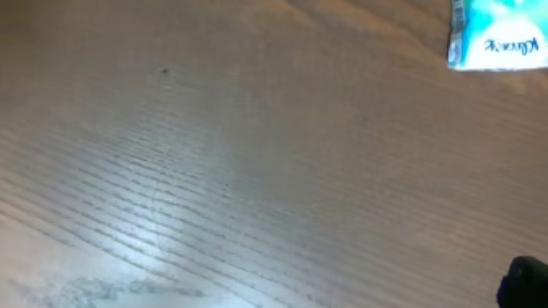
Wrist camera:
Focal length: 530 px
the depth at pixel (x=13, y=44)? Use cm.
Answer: 31.3 cm.
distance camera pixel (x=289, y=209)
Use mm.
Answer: 337 mm.
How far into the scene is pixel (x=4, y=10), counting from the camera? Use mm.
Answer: 309 mm.
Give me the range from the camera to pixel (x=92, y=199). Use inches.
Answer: 13.1 in.
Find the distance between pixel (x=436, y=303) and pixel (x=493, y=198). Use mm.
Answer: 76 mm.
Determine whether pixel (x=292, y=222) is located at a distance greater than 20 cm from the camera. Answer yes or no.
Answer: Yes.
